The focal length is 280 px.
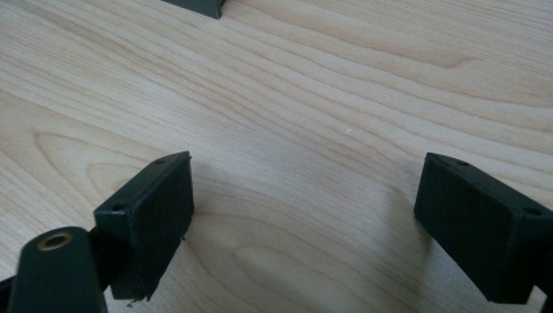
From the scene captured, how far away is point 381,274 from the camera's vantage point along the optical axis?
93 mm

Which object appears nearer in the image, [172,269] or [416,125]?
[172,269]

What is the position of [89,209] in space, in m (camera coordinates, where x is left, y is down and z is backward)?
(0.069, 0.019, -0.104)

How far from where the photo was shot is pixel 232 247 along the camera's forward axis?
0.10 meters

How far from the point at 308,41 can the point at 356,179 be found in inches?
3.05

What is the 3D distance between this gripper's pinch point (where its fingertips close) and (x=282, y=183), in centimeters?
0.8

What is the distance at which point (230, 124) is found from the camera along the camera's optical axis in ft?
0.40

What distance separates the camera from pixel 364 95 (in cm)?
12.7

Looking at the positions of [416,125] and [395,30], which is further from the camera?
[395,30]

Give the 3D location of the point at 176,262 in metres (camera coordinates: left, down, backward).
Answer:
(0.033, 0.036, -0.095)

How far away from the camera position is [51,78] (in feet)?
0.44

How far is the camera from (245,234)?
3.91 inches

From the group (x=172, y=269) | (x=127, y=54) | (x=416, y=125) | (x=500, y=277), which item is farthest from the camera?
(x=127, y=54)

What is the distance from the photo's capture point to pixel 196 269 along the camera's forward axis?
3.71 inches

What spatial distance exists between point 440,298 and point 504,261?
0.04m

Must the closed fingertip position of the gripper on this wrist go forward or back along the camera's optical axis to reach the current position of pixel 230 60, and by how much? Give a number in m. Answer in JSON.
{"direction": "forward", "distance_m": 0.025}

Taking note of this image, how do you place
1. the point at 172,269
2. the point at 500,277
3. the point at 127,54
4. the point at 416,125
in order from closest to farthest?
the point at 500,277 < the point at 172,269 < the point at 416,125 < the point at 127,54

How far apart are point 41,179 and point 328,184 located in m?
0.11

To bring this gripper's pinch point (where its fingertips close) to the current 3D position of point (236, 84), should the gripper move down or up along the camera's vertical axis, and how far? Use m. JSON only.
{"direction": "up", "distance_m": 0.042}

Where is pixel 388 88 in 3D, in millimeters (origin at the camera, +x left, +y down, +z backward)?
(-51, -32, -129)

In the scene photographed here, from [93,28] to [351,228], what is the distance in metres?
0.16

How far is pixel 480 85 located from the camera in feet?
0.42

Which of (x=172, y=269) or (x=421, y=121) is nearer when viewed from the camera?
(x=172, y=269)

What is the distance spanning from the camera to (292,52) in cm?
14.0

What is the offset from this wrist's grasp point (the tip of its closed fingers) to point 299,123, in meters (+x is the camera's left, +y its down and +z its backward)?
(-0.001, -0.023, -0.008)

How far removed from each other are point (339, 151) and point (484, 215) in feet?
0.18

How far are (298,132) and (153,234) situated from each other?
2.78 inches
